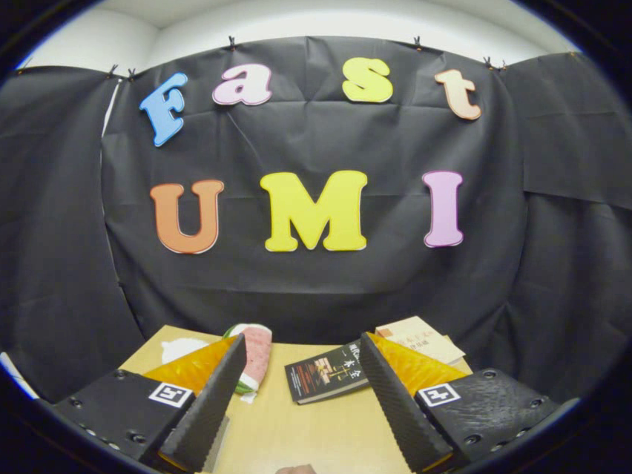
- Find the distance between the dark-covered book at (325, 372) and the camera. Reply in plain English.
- Depth: 550 millimeters.
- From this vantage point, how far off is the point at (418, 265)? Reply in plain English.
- It's about 817 millimeters away.
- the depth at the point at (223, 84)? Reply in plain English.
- Roughly 708 millimeters.
